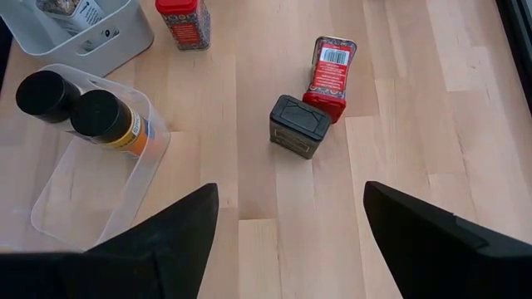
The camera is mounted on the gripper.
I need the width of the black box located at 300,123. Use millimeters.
57 millimeters.
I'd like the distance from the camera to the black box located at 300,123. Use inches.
10.5 inches.
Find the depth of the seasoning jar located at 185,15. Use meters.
0.315 meters.
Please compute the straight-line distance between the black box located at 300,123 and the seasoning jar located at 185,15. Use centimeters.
18.9 centimeters.
